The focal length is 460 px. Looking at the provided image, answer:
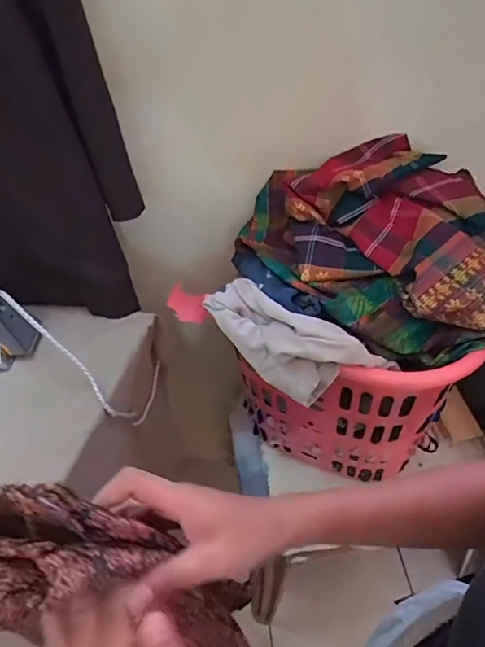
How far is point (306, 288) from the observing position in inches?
27.78

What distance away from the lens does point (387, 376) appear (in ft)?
2.009

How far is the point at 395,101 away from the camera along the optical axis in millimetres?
716

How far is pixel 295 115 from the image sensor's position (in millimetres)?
820

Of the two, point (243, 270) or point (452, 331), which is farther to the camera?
point (243, 270)

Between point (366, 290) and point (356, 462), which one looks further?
point (356, 462)

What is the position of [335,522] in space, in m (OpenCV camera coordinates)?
(0.070, 0.149, 0.328)

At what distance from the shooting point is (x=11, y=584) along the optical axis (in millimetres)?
240

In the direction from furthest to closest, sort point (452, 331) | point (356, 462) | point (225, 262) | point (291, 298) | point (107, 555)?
point (225, 262) > point (356, 462) > point (291, 298) > point (452, 331) > point (107, 555)

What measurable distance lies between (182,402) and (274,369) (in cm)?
43.8

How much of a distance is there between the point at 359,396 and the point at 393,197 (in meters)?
0.315

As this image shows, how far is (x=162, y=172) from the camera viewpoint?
874 mm

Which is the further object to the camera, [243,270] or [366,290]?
[243,270]

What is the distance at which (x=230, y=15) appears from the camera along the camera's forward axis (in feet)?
2.307

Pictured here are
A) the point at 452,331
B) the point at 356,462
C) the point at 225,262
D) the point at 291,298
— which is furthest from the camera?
the point at 225,262

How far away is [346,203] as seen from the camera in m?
0.736

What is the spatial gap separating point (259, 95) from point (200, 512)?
2.327 feet

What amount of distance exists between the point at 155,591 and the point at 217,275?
0.814m

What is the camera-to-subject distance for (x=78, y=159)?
677 millimetres

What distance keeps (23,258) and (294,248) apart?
43.3cm

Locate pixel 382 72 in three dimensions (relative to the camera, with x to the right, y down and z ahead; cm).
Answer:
(19.3, -33.7, 66.0)

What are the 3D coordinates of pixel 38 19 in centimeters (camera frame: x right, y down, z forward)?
(-22.7, -33.8, 58.1)
